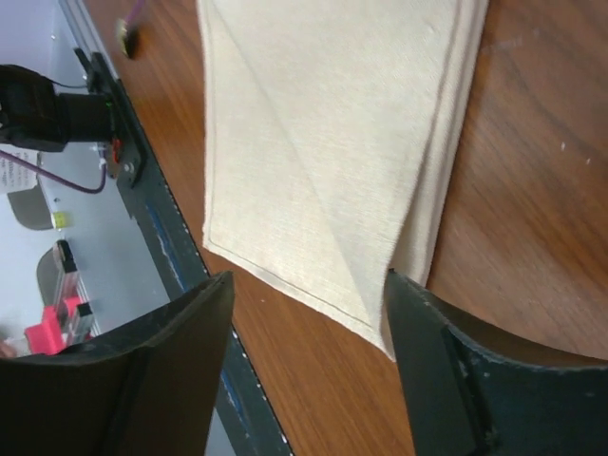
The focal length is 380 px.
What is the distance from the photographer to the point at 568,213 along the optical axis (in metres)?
0.17

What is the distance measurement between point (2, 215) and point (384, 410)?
207.8cm

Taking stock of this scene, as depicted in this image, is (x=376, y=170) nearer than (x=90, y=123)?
Yes

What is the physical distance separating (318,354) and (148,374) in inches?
9.88

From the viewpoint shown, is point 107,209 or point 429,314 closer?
point 429,314

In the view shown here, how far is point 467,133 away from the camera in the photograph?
0.643 ft

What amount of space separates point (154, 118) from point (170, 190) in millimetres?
89

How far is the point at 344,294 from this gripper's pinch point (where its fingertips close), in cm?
12.7

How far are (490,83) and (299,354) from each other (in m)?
0.25

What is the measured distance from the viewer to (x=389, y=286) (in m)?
0.14

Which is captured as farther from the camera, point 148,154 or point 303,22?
point 148,154

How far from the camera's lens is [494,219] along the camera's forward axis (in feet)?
0.64

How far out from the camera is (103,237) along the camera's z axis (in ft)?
2.15

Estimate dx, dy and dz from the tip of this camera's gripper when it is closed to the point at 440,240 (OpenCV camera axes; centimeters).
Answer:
(7.6, -1.4, 6.8)

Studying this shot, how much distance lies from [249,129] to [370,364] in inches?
8.37

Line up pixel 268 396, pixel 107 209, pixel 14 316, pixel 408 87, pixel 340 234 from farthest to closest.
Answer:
pixel 14 316
pixel 107 209
pixel 268 396
pixel 340 234
pixel 408 87

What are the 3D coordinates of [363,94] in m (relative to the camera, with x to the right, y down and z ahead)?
(0.032, -0.087, 0.232)

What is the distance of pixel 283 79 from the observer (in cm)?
27.9

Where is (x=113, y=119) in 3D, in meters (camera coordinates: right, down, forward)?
(-0.263, -0.152, 0.492)

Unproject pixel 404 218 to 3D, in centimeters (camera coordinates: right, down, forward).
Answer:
(5.2, -0.9, 21.0)

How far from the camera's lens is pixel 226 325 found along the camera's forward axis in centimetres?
14.0

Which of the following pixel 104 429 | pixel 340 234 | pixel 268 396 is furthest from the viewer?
pixel 268 396

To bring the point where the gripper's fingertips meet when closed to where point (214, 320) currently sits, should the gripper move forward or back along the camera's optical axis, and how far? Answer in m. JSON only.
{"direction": "back", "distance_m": 0.028}

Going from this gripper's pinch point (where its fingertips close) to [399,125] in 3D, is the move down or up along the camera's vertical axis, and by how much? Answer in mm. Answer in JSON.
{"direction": "up", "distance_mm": 80}

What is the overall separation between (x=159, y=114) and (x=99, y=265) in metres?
0.40

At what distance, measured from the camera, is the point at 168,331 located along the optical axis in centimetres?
8.7

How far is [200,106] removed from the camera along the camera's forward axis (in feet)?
1.22
